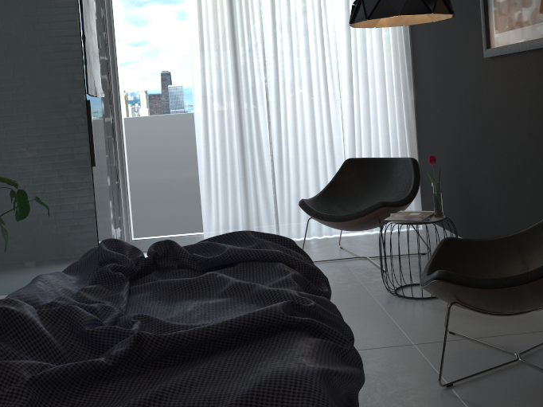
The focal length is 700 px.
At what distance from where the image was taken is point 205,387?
173cm

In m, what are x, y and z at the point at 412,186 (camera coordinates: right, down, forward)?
(0.98, -0.12, 4.91)

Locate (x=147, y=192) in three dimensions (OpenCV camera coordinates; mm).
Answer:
(-1036, -96, 5897)

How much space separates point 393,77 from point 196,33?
169cm

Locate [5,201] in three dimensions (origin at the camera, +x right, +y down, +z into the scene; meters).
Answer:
(-1.73, -0.02, 4.58)

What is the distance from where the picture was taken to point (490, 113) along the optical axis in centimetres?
430

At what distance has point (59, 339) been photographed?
79.6 inches

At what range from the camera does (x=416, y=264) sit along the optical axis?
481 centimetres

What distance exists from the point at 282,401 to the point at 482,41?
10.7 ft

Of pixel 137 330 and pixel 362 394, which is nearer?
pixel 137 330

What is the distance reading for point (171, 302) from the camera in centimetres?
241

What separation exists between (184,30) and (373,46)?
1.58 meters

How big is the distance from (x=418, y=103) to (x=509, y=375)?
128 inches

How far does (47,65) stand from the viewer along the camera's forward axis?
176 inches

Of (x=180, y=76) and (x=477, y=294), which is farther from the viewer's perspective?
(x=180, y=76)

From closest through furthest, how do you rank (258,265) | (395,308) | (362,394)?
(258,265) → (362,394) → (395,308)

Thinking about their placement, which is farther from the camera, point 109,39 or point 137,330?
point 109,39

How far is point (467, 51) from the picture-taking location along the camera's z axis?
4.56 metres

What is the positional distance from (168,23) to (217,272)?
3724 millimetres

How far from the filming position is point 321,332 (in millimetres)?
2026

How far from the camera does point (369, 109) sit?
19.1 feet

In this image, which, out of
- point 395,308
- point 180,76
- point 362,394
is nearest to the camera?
point 362,394

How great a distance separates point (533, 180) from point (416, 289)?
0.93m
